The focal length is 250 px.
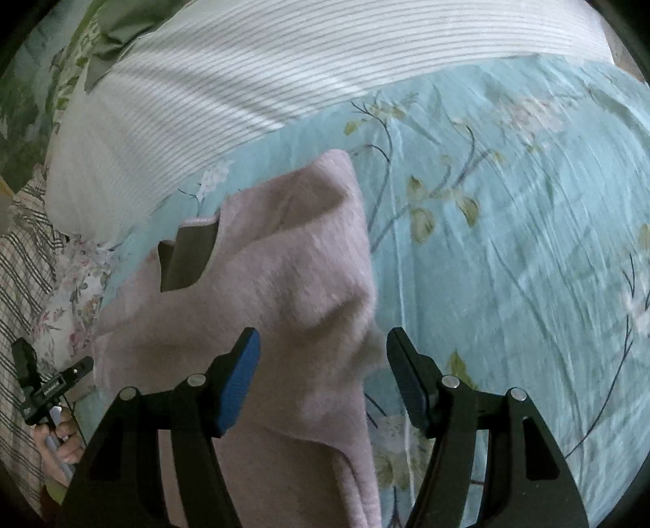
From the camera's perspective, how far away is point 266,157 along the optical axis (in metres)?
0.303

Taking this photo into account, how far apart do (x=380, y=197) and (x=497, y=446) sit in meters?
0.168

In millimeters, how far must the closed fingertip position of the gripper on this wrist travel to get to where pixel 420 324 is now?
53

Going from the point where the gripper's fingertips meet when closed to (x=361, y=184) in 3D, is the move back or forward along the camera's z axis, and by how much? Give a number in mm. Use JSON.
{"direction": "forward", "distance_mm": 66}

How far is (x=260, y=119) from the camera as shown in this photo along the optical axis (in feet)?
1.011

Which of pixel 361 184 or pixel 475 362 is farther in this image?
pixel 361 184

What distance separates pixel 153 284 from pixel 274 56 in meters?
0.363

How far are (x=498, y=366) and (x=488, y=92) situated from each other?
0.838 feet

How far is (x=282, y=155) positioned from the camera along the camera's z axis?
11.26 inches

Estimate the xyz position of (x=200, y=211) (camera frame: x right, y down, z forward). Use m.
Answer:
(-0.175, -0.084, 0.326)

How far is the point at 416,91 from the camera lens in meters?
0.218

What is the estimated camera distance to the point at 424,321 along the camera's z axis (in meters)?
0.125

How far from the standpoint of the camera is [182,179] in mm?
379

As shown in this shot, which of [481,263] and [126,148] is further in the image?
[126,148]

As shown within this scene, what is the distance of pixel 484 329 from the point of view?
0.108 metres

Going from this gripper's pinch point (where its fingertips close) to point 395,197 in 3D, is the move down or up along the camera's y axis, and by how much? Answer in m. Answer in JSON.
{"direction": "up", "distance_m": 0.087}

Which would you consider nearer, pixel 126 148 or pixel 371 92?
pixel 371 92

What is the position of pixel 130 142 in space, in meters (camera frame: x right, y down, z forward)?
(-0.328, -0.219, 0.296)

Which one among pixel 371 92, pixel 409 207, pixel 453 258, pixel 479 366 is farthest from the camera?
pixel 371 92

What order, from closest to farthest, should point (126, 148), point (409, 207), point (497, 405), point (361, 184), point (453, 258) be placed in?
point (497, 405) → point (453, 258) → point (409, 207) → point (361, 184) → point (126, 148)

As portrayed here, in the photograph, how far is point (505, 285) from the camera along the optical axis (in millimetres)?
110

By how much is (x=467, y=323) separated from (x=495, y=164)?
0.385 feet

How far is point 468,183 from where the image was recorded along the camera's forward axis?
141 millimetres

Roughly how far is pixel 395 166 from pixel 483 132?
0.284ft

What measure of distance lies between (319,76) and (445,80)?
0.161m

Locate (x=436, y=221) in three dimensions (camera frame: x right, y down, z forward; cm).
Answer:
(7.0, -3.0, 14.0)

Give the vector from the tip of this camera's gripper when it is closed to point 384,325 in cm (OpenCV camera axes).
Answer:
(3.5, -0.4, 1.2)
